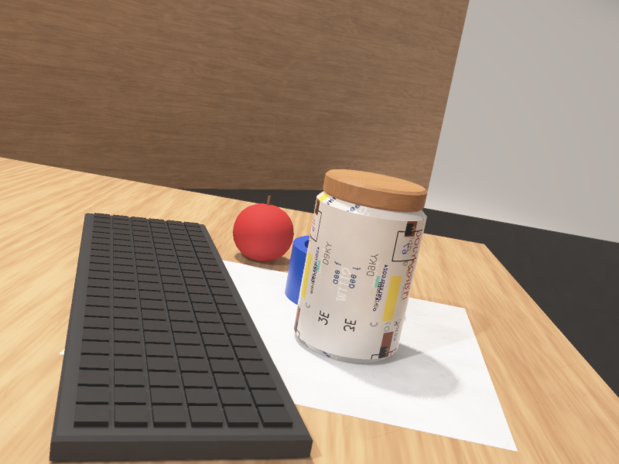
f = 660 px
[request] Range to the point at (371, 310)?
[reply] 468 mm.
[request] The point at (371, 310) to the jar @ (360, 265), how far?
[reply] 35 mm.
[request] The point at (367, 303) is how far from the camera?
[reply] 466 mm.
[request] How far does the point at (212, 403) sit from the keyboard @ (165, 354)?
[reply] 62 mm.
[request] please estimate depth for the jar @ (360, 265)
[reply] 459 mm.
